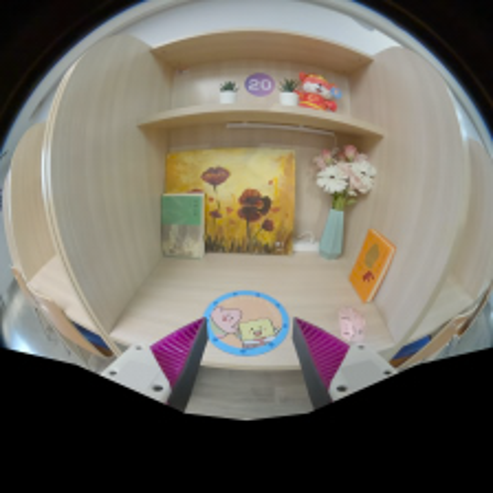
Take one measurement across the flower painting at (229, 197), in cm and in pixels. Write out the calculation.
True size ≈ 39.4 cm
Endpoints: (229, 148), (229, 252)
Apparent size = 252 - 148 = 104 px
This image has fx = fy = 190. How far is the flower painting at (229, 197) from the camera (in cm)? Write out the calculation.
Distance from the camera = focal length × true size / apparent size = 190 × 39.4 / 104 = 72.0 cm
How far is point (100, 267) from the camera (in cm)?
36.3
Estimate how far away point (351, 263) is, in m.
0.68
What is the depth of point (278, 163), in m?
0.64
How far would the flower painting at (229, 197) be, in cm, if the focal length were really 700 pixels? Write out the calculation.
Distance from the camera = focal length × true size / apparent size = 700 × 39.4 / 104 = 265.2 cm
